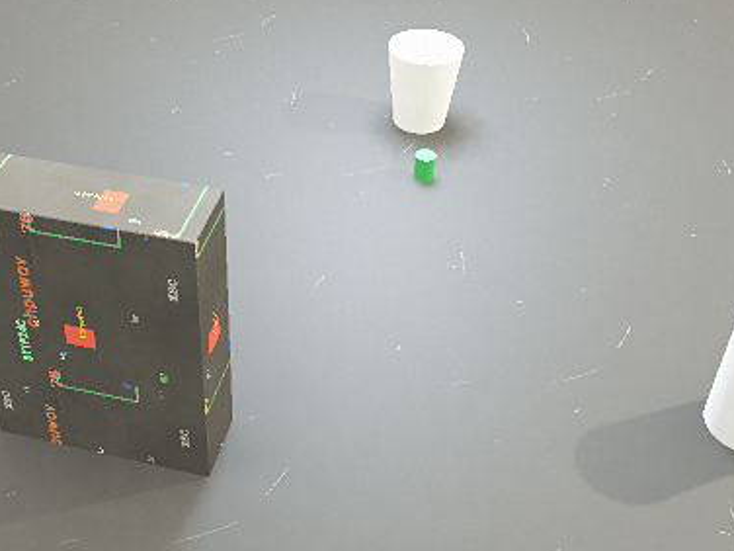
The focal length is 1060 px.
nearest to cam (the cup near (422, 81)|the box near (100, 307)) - The box
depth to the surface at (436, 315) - 93 cm
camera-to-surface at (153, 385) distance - 73 cm
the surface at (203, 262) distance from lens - 67 cm
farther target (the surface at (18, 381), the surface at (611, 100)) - The surface at (611, 100)
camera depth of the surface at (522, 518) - 77 cm
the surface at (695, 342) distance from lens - 93 cm
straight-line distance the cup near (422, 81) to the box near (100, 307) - 53 cm
